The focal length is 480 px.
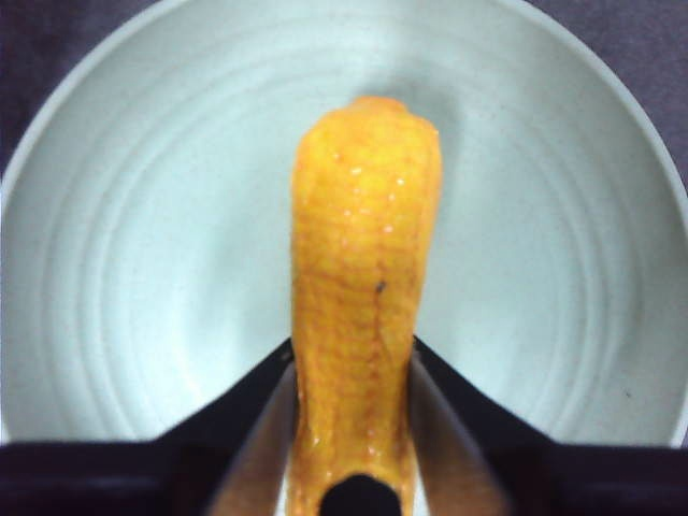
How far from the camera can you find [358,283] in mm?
104

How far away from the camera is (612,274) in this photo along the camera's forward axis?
0.154 m

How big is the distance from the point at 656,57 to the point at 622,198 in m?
0.055

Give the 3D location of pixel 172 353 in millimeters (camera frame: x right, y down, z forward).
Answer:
(-58, 31, 157)

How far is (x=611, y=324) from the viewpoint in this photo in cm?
15.6

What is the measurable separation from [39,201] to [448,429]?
12.4cm

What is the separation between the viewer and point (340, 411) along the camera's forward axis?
0.359ft

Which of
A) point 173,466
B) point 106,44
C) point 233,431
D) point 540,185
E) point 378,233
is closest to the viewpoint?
point 173,466

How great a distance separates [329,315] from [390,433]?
1.25 inches

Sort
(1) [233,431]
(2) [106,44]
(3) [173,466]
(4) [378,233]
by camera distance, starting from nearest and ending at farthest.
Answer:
1. (3) [173,466]
2. (1) [233,431]
3. (4) [378,233]
4. (2) [106,44]

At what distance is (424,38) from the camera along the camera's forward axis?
141 millimetres

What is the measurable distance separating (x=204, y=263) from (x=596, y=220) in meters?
0.124

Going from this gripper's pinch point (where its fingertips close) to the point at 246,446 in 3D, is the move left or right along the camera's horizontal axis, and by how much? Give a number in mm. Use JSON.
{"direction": "left", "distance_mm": 18}

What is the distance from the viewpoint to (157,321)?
0.511ft

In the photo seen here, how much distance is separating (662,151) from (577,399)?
8.1 cm

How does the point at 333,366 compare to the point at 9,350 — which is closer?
the point at 333,366

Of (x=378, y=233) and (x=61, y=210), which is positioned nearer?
(x=378, y=233)

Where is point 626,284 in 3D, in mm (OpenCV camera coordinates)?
(85, 9, 152)

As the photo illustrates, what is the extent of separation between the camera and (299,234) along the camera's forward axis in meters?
0.109

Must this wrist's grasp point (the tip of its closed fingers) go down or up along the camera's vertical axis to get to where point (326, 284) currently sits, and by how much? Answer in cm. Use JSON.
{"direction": "up", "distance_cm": 2.0}

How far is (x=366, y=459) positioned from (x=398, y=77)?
0.357ft

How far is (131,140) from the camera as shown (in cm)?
14.3

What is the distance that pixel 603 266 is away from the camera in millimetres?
154

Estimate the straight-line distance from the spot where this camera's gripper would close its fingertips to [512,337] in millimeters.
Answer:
59

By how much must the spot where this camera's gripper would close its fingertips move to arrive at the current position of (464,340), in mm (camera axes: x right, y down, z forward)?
(37, 2, 27)

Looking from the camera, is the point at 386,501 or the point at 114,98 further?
the point at 114,98

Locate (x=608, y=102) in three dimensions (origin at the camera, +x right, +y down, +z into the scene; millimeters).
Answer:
(71, -43, 136)
